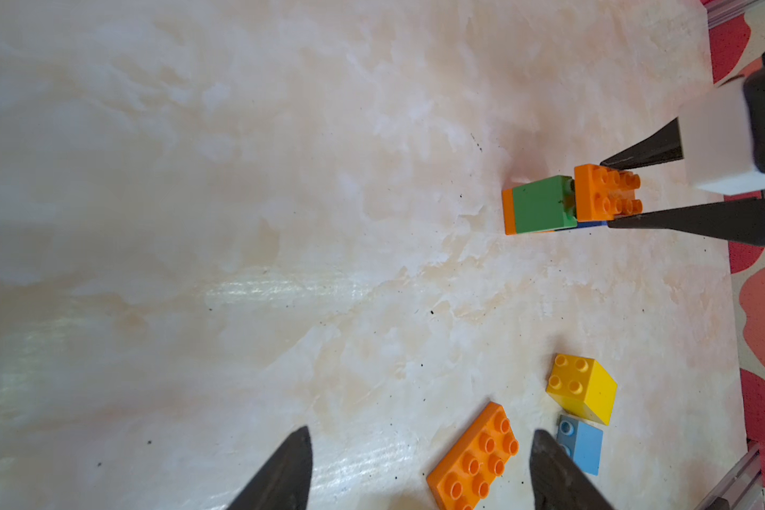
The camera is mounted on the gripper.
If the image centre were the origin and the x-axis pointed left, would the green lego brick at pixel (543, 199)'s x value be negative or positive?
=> negative
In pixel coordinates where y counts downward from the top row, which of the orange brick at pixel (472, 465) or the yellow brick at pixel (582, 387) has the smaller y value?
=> the yellow brick
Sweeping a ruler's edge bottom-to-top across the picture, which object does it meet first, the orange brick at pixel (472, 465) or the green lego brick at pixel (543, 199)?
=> the orange brick
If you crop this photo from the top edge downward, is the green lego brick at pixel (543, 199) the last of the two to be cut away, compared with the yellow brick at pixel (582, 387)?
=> no
